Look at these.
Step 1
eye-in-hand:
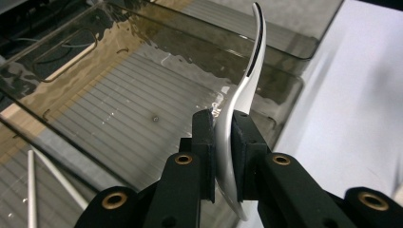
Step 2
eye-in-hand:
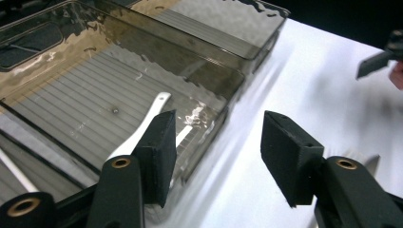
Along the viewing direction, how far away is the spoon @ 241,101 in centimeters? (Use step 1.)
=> 11.4 cm
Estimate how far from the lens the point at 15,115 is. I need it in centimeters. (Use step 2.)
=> 16.3 cm
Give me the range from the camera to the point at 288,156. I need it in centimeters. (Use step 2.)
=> 7.7 cm
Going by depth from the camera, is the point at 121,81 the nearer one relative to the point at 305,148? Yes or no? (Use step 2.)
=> No
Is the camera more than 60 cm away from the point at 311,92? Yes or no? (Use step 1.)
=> No
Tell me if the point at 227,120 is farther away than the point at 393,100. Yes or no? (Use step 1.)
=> No
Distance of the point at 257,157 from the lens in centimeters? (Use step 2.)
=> 24.3 cm
